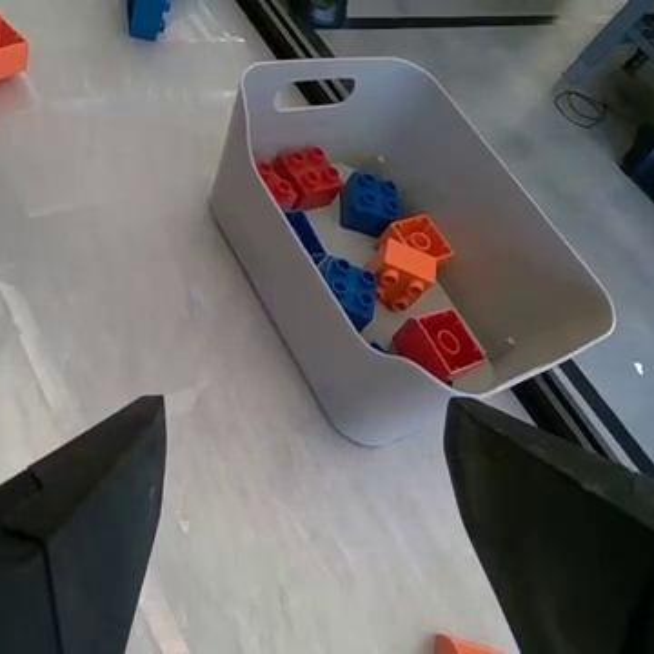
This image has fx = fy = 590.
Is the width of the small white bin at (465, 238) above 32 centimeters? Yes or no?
no

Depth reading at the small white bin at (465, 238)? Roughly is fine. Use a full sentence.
The z-distance from the camera to the small white bin at (465, 238) is 35 centimeters.

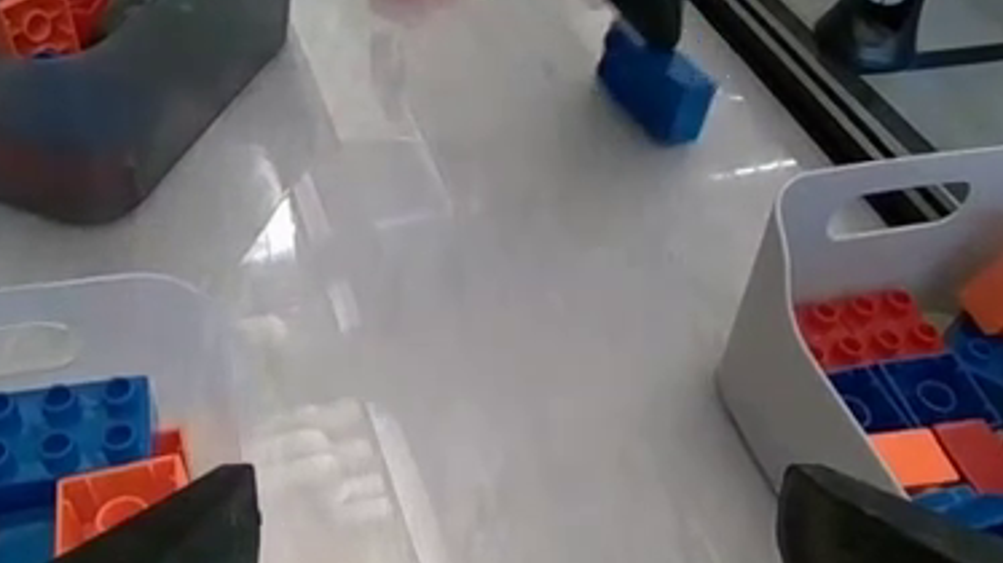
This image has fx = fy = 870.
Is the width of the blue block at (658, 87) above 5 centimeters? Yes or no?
no

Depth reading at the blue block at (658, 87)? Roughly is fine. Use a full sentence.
The z-distance from the camera to the blue block at (658, 87) is 42 centimeters.

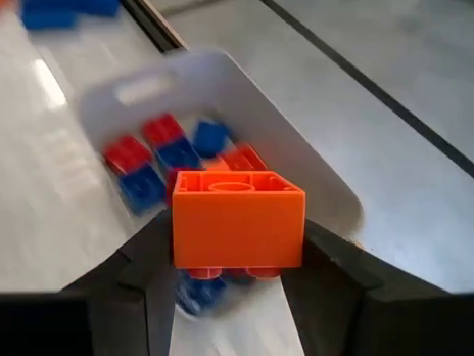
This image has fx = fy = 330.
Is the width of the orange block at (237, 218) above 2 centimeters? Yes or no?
yes

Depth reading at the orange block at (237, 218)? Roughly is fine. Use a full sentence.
The z-distance from the camera to the orange block at (237, 218) is 8 centimeters.

